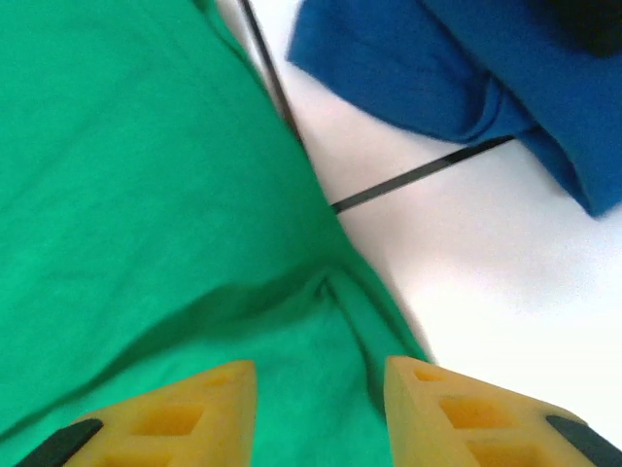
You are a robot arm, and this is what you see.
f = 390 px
<question>How far are point <132, 28> and the blue shirt seen at <466, 69> from each other? A rough figure will do.</question>
<answer>Best guess: 134 millimetres.</answer>
<question>Depth to point <578, 248>, please. A rough figure will do.</question>
<answer>Somewhere near 115 millimetres.</answer>
<question>So how far is point <103, 125> from point <578, 248>? A rough figure will do.</question>
<answer>Around 182 millimetres, point to point.</answer>
